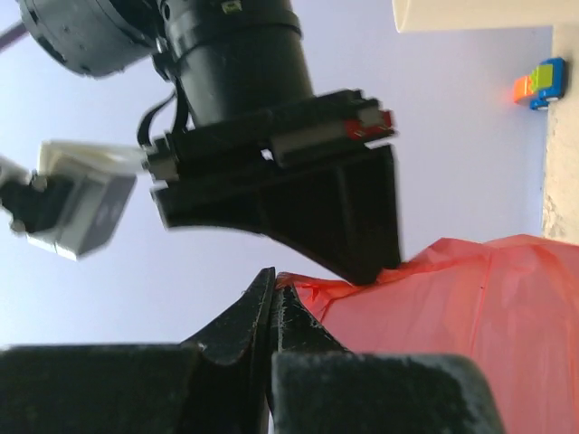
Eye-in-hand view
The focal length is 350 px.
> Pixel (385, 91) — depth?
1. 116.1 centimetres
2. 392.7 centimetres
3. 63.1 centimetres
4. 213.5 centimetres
3
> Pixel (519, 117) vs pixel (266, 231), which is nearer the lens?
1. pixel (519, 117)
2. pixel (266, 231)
2
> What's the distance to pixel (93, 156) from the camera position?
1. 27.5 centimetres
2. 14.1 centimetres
2
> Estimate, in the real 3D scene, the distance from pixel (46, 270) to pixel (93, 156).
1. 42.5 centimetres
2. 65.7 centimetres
2
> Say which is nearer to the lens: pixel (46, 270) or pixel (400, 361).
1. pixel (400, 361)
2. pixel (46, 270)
1
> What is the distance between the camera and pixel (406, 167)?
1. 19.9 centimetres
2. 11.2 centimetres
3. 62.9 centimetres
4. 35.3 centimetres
3
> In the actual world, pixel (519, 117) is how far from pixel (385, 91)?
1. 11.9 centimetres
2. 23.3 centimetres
2
